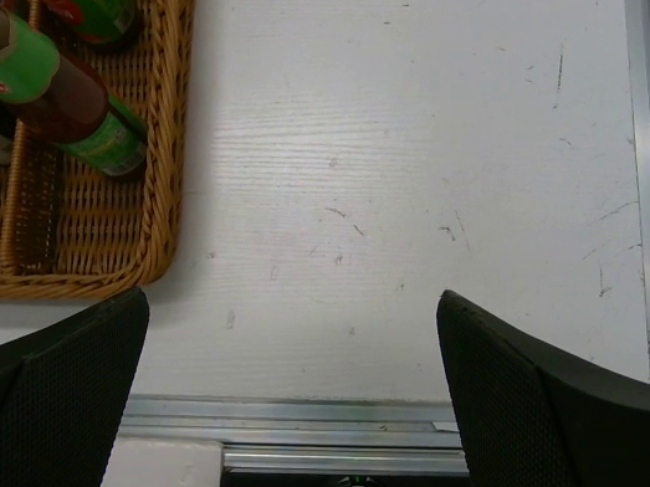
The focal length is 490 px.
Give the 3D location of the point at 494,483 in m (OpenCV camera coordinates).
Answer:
(0.036, 0.052, 0.105)

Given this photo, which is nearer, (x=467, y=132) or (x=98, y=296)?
(x=98, y=296)

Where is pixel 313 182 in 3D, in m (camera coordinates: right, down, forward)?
(-0.009, -0.048, 0.381)

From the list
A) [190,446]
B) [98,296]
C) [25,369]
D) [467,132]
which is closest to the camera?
[25,369]

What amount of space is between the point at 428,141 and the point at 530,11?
137mm

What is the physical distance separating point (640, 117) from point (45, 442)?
450 mm

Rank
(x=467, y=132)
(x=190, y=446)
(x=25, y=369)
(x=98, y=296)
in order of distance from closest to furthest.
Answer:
1. (x=25, y=369)
2. (x=98, y=296)
3. (x=190, y=446)
4. (x=467, y=132)

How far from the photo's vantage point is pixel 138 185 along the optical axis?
0.38 metres

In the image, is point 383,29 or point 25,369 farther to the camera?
point 383,29

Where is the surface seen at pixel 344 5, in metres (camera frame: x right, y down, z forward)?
(0.016, -0.195, 0.398)

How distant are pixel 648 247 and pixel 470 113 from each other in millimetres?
173

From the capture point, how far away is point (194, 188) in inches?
15.03

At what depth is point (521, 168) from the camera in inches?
14.94

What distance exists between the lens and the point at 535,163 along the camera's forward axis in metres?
0.38

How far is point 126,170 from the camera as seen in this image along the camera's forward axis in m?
0.35

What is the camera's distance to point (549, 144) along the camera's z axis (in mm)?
381

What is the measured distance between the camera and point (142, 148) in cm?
35.1

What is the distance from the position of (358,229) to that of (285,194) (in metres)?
0.06

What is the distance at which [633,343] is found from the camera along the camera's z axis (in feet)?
1.19

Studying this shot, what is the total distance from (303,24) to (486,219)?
0.704ft

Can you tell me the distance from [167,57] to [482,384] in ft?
1.00

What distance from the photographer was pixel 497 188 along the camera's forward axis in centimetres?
37.8

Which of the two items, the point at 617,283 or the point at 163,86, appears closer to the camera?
the point at 163,86
